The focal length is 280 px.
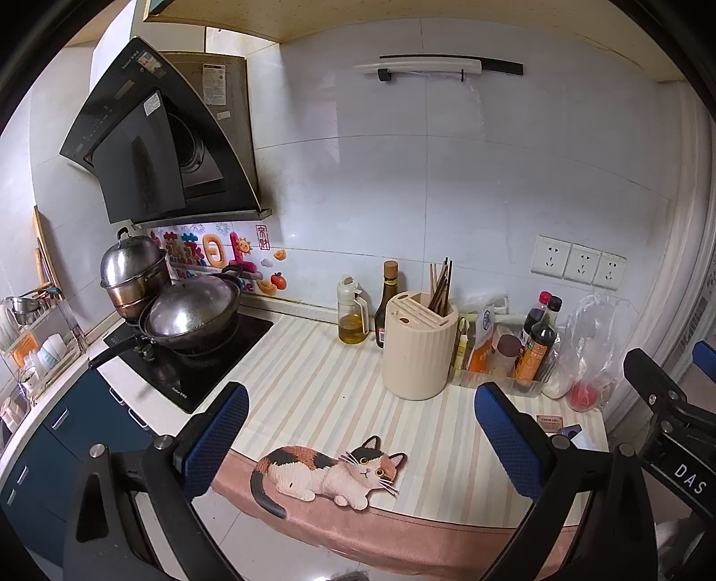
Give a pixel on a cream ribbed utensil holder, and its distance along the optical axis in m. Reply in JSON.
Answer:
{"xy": [419, 345], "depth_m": 0.488}

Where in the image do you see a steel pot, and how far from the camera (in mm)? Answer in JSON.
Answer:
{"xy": [132, 273], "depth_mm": 695}

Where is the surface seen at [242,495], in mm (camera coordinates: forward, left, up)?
(386, 219, -363)

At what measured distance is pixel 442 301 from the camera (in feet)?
1.71

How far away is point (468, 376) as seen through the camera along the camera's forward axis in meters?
0.57

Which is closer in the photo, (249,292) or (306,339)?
(306,339)

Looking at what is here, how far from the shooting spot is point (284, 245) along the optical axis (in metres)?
0.75

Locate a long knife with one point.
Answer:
(441, 68)

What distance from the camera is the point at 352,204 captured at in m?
0.61

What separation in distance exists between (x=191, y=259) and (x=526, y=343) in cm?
116.4

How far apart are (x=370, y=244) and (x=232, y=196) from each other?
37.6cm

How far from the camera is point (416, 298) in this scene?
57.3cm

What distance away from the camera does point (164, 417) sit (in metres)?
0.52

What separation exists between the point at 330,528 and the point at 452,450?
0.893 feet

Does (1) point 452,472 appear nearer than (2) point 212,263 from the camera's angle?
Yes

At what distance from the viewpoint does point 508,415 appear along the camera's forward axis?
8.5cm

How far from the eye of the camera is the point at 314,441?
1.626ft

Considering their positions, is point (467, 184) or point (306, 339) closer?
point (467, 184)

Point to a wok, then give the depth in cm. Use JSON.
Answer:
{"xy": [193, 313], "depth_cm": 61.4}

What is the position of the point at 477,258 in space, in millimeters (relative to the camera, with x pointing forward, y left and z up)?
(574, -268, 98)

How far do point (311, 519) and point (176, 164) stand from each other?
29.58 inches

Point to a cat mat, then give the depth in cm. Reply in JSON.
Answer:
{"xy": [331, 474], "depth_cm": 43.3}
